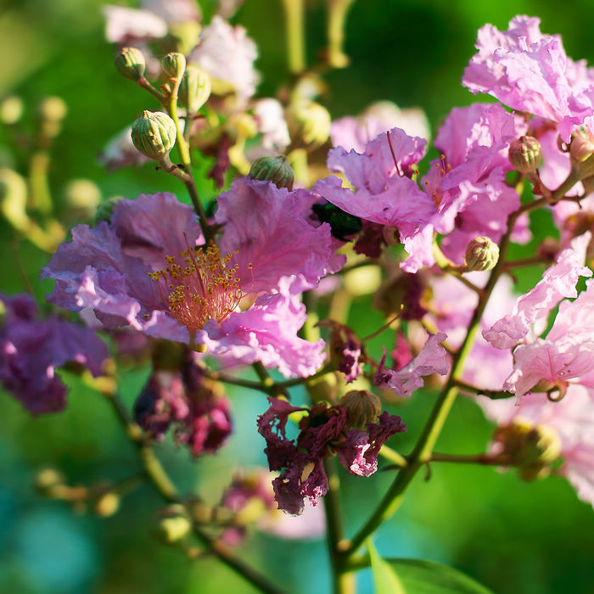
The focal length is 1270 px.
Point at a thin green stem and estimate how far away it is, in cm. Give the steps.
Position in the image: (441, 400)
Edge pixels: (347, 555), (540, 198)
Size in pixels = √((540 − 347)² + (555 − 198)²) = 406 px
Actual size ≈ 6.8 cm
Depth = focal length × actual size / size in pixels = 1270 × 6.8 / 406 = 21.3 cm
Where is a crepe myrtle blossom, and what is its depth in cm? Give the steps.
Position in the image: (199, 275)
Edge pixels: (49, 262), (339, 265)
Size in pixels = √((339 − 49)² + (265 − 262)²) = 290 px
Actual size ≈ 4.8 cm
Depth = focal length × actual size / size in pixels = 1270 × 4.8 / 290 = 21.0 cm
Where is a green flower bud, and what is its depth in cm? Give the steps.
Position in the image: (529, 447)
Edge pixels: (499, 427), (551, 463)
Size in pixels = √((551 − 499)² + (463 − 427)²) = 63 px
Actual size ≈ 1.2 cm
Depth = focal length × actual size / size in pixels = 1270 × 1.2 / 63 = 24.2 cm
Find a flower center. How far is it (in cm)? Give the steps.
Position in the image: (198, 287)
Edge pixels: (148, 275), (240, 289)
Size in pixels = √((240 − 148)² + (289 − 275)²) = 93 px
Actual size ≈ 1.6 cm
Depth = focal length × actual size / size in pixels = 1270 × 1.6 / 93 = 21.8 cm
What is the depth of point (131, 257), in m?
0.215
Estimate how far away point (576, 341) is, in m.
0.201
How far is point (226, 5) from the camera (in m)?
0.282
